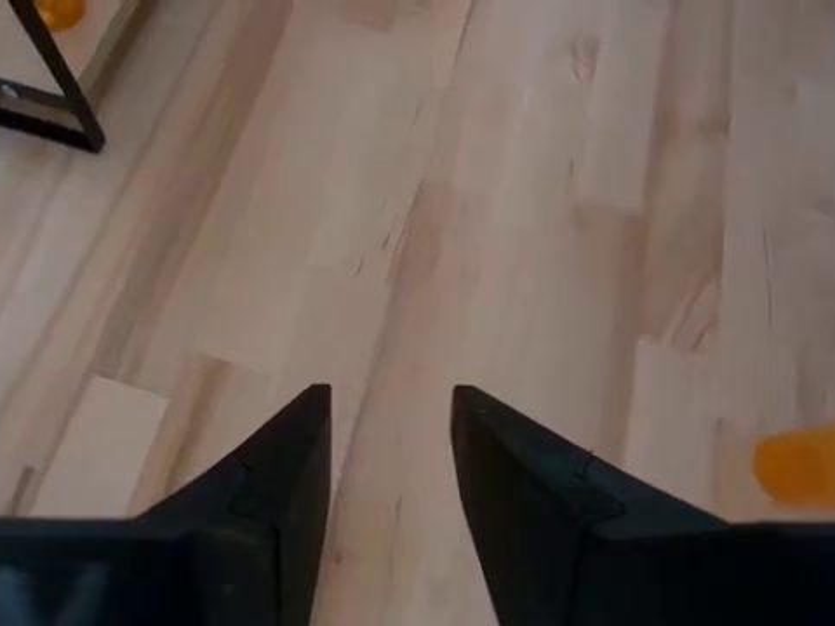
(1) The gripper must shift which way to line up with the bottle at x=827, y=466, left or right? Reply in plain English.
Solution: The bottle at x=827, y=466 is positioned to the gripper's right.
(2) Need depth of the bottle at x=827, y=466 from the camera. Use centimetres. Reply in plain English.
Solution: Along the camera's viewing axis, the bottle at x=827, y=466 is 25.3 cm out.
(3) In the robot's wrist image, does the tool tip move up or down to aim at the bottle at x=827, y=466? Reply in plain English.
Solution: Going by the hand-eye camera, the hand must shift toward the bottle at x=827, y=466 down.
